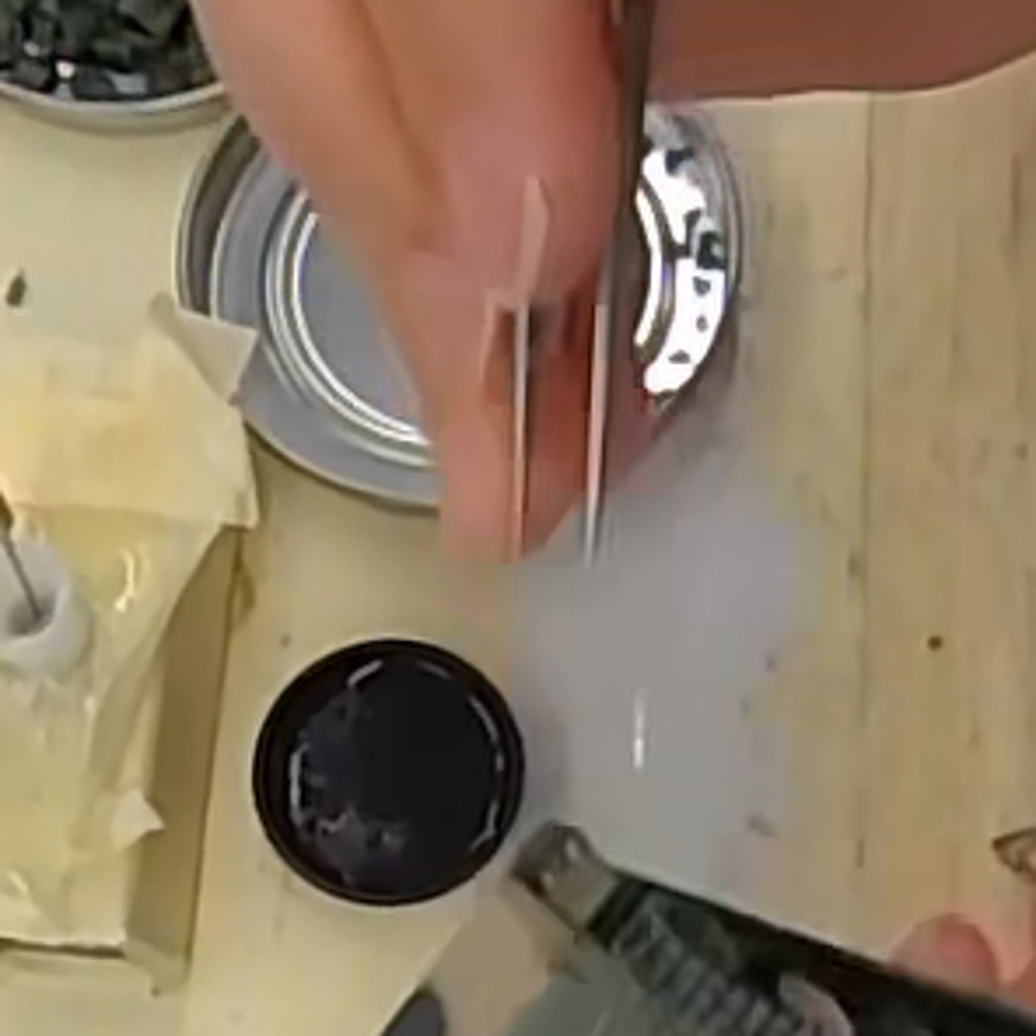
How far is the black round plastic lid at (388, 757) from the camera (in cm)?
27.2
